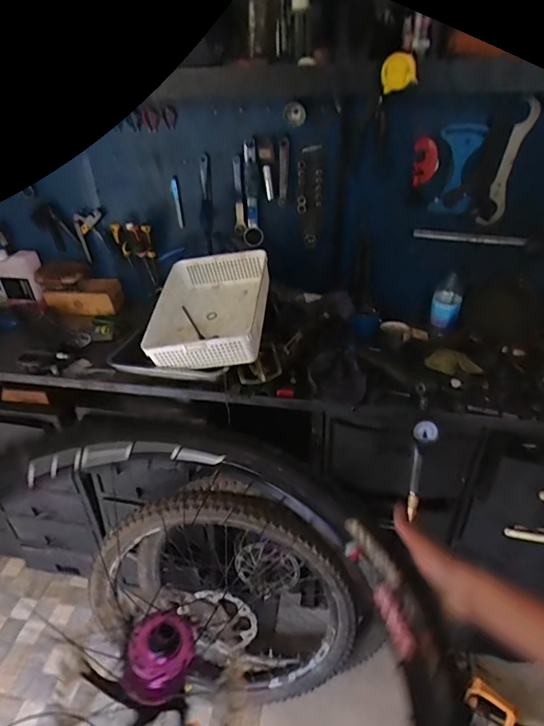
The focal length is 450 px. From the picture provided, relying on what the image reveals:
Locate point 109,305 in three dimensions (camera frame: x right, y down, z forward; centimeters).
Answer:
(-47.8, -16.9, 131.5)

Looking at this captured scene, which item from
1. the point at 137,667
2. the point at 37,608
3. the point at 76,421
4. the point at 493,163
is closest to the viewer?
the point at 137,667

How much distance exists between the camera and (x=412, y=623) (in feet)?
1.800

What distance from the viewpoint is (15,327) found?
1256mm

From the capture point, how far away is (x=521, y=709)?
1182mm

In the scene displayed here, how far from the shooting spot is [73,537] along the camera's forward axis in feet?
4.793

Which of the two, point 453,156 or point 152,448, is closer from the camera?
point 152,448

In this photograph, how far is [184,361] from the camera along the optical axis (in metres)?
0.954

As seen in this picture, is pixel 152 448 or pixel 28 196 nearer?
pixel 152 448

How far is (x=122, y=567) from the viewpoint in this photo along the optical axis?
1090 millimetres

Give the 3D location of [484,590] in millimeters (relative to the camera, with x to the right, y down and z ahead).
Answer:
(244, 261, 513)

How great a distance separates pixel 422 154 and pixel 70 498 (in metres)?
1.345

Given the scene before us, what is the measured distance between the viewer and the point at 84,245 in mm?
1304

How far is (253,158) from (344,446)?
2.423 feet

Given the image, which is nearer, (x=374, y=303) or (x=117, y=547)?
(x=117, y=547)

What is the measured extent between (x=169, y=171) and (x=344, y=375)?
70.8cm

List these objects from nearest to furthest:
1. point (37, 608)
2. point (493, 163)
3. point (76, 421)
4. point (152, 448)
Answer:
1. point (152, 448)
2. point (493, 163)
3. point (76, 421)
4. point (37, 608)

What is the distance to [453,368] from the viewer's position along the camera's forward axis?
3.310ft

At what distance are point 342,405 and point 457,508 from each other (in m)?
0.418

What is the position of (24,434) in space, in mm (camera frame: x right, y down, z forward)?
(-662, 191, 1199)

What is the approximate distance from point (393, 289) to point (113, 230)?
775mm

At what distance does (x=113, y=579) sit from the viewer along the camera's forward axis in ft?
3.591

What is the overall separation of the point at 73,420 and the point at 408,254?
38.01 inches
